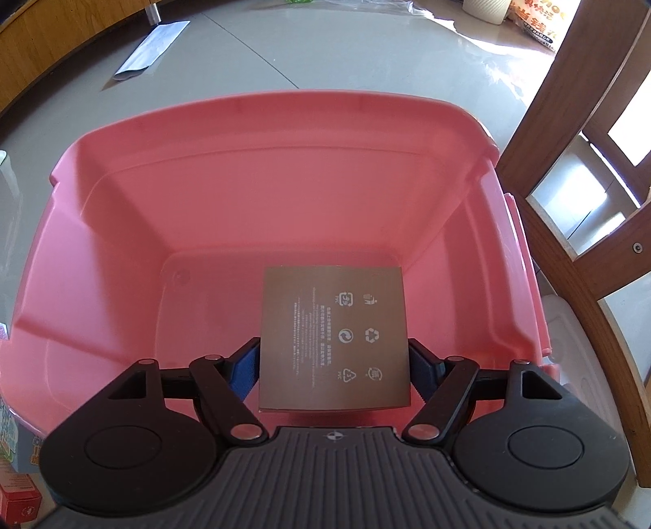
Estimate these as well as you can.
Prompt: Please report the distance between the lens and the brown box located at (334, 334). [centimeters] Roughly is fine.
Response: 12cm.

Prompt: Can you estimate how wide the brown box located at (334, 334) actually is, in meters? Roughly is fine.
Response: 0.06m.

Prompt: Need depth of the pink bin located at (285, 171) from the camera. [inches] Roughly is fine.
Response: 7in.

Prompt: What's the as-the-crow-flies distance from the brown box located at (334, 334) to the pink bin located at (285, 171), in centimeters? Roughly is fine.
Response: 11cm.

